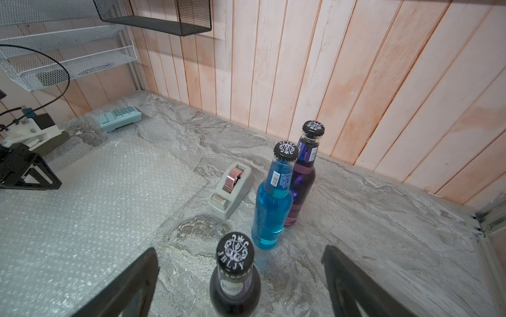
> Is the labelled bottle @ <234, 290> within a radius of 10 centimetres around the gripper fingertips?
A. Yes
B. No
A. Yes
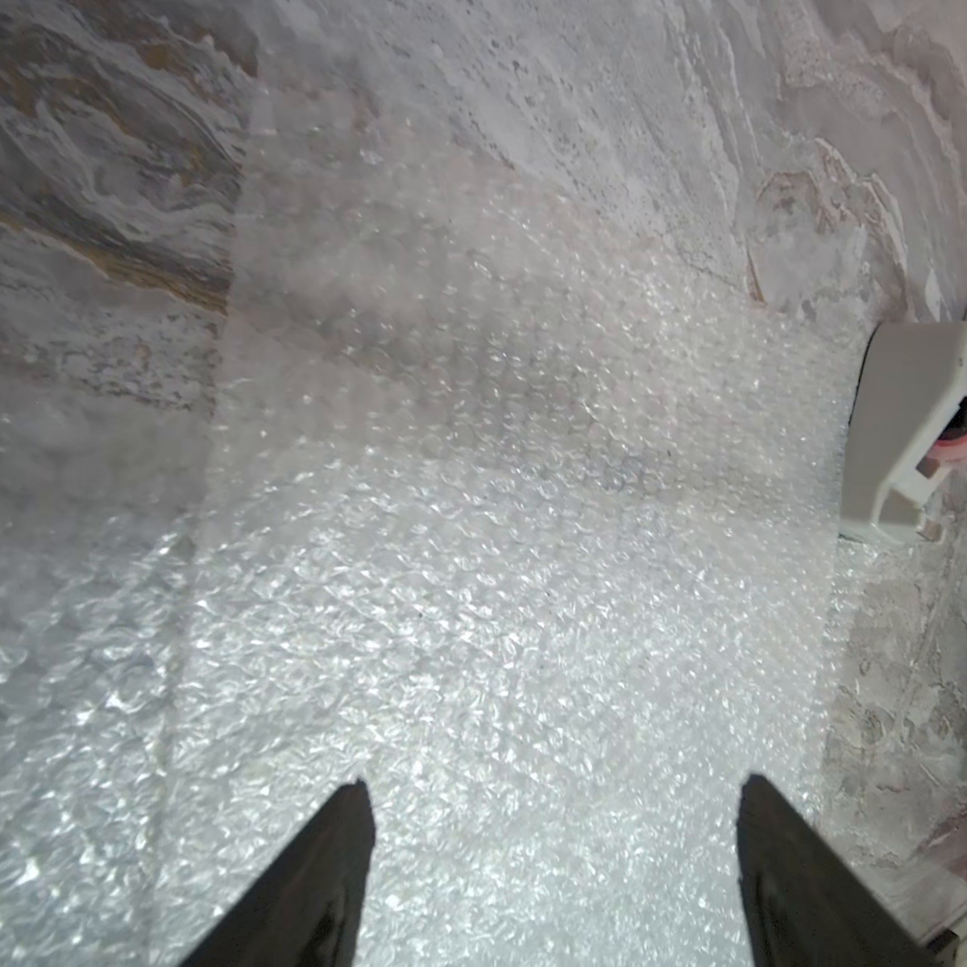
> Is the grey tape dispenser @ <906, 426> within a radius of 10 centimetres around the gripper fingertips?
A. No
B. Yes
A. No
